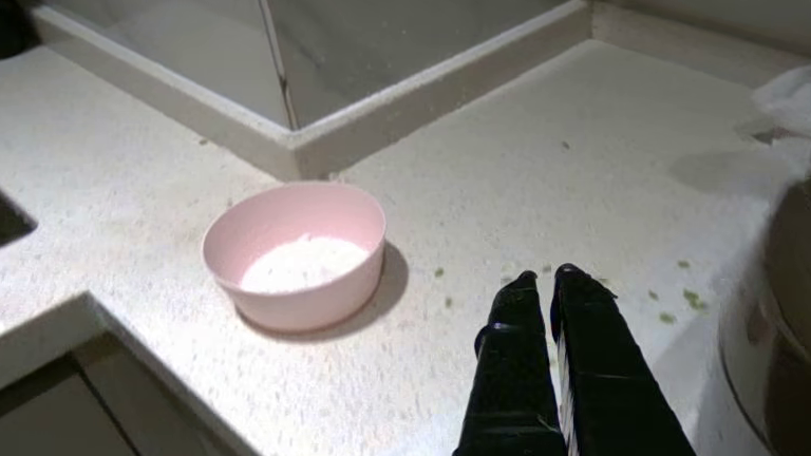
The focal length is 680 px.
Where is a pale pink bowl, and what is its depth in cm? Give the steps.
Position in the image: (319, 208)
Opposite edges: (203, 256), (382, 256)
Apparent span = 382 - 203 = 179 px
True span ≈ 12.1 cm
Depth = focal length * true span / apparent span = 680 * 12.1 / 179 = 46.0 cm
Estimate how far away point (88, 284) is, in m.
0.487
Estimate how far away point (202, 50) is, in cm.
57.3
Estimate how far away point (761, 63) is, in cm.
67.2
